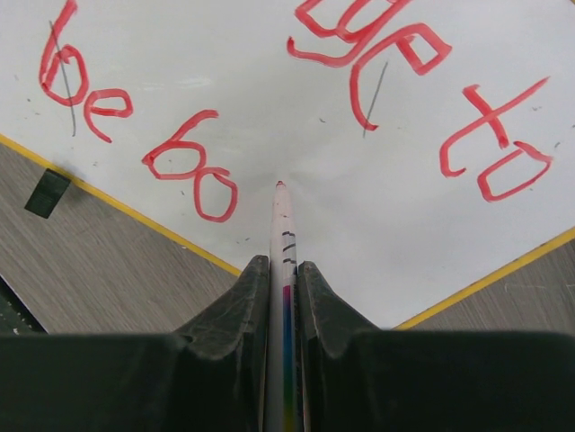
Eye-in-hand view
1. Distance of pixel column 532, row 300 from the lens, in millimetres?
Around 349 millimetres.
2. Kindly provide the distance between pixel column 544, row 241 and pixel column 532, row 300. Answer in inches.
approx 7.8 inches
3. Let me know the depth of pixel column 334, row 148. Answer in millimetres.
Roughly 181 millimetres.
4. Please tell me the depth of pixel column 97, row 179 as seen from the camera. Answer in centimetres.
About 22.1 centimetres from the camera.
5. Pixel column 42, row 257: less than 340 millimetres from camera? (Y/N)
Y.
